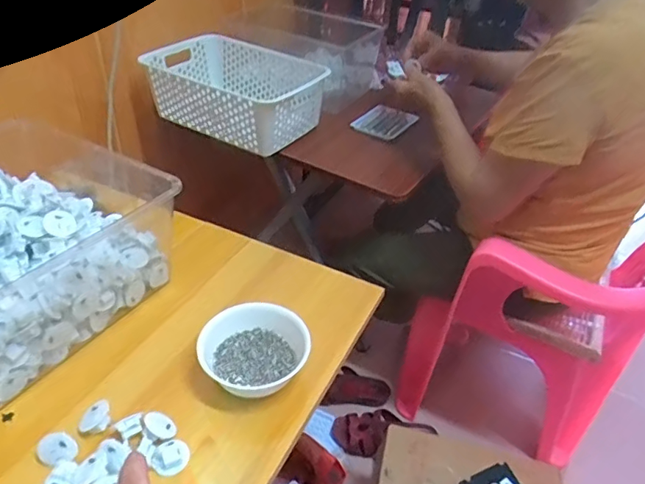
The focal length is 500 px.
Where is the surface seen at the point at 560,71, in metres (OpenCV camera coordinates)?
(0.279, -0.200, 0.576)

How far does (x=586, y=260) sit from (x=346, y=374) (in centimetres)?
56.8

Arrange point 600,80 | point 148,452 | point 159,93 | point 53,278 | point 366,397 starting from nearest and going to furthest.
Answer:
point 148,452, point 53,278, point 600,80, point 159,93, point 366,397

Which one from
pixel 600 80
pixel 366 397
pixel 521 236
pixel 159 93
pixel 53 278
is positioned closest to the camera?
pixel 53 278

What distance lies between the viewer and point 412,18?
1269 millimetres

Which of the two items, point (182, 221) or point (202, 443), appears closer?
point (202, 443)

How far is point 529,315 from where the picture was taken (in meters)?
0.88

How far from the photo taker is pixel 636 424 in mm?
1194

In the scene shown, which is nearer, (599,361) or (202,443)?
(202,443)

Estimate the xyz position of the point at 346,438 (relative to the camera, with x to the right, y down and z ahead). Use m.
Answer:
(0.050, 0.399, 1.019)

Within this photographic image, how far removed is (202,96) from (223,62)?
211mm

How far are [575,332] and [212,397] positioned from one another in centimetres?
68.3

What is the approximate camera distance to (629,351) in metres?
0.80

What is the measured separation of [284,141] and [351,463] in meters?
0.63

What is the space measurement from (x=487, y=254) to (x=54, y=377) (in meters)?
0.59

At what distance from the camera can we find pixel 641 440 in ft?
3.90

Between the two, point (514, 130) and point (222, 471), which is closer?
point (222, 471)

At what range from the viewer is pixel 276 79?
3.324 ft

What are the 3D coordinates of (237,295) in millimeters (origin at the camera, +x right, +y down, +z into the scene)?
(-111, 70, 670)

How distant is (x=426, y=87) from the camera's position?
32.27 inches

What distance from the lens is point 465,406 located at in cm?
126.2

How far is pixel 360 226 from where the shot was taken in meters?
1.08

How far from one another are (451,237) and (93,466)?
67.9cm
